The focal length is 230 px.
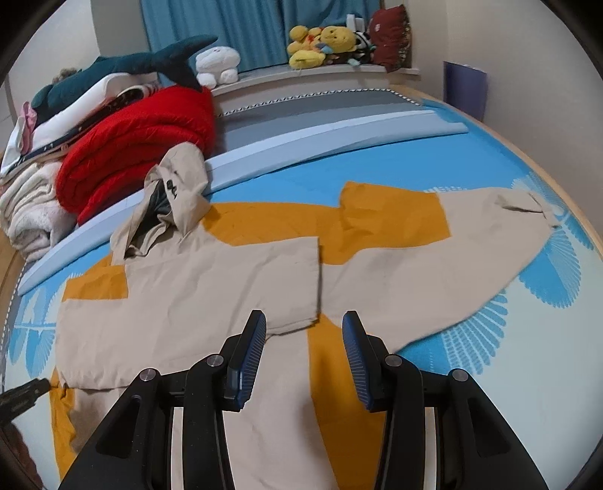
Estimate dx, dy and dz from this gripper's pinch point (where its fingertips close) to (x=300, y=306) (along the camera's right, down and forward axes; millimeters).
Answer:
(-3, 20, 126)

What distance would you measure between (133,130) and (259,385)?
23.42 inches

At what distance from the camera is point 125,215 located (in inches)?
17.95

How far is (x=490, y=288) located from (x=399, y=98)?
3.067ft

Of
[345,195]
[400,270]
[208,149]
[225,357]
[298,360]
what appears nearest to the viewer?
[225,357]

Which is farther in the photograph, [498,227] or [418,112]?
[418,112]

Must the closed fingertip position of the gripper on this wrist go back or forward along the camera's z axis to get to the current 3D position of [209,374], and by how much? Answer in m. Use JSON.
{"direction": "back", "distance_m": 0.059}

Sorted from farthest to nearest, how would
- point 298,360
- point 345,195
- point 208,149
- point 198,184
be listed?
1. point 208,149
2. point 198,184
3. point 345,195
4. point 298,360

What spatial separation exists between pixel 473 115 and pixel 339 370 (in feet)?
3.787

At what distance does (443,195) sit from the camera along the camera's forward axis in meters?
0.347

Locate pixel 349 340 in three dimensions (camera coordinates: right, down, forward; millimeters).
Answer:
(22, 39, 101)

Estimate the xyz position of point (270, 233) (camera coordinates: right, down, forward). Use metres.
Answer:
(-0.047, -0.033, 0.343)

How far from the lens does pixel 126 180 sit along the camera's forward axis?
0.490m

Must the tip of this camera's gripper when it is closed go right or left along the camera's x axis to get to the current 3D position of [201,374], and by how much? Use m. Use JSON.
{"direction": "left", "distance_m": 0.037}

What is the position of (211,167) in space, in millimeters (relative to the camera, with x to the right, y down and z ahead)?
(-219, -215, 508)

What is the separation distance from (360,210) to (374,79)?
3.200 feet

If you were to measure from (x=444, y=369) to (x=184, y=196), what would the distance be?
0.423m

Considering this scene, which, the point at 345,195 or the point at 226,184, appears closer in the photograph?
the point at 345,195

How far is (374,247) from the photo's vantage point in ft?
0.865

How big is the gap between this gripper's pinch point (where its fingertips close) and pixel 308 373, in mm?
116

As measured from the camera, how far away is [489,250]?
26.4 cm

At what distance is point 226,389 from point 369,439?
17.7 cm

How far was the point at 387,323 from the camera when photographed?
21.8cm

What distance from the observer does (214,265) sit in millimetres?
316

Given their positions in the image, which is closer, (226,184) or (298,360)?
(298,360)

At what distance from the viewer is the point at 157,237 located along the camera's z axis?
0.368 metres

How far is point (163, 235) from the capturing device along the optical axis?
0.372m
